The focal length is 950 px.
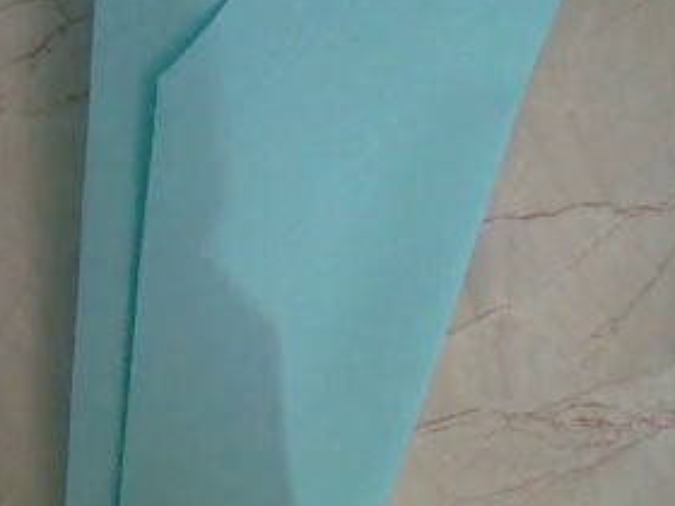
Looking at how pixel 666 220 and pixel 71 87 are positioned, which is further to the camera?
pixel 666 220

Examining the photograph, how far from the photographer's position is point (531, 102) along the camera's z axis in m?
0.12

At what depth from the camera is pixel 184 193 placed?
0.270 feet

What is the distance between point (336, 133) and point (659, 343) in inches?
2.95

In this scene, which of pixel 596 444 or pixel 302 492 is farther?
pixel 596 444

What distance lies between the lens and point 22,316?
7.5 centimetres

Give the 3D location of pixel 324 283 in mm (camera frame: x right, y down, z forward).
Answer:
(-1, 3, 94)

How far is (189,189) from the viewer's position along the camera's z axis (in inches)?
3.25

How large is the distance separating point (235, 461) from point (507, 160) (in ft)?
0.17

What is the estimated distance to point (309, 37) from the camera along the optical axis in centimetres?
9.1

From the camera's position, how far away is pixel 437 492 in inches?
4.41

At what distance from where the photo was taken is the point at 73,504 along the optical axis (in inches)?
3.10

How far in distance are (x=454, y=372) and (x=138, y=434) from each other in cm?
4.5

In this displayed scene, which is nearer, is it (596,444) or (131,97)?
(131,97)

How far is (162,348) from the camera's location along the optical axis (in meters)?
0.08

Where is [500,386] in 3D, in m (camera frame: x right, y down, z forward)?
(0.020, 0.017, 0.119)

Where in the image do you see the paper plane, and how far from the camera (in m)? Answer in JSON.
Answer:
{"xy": [312, 222], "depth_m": 0.093}
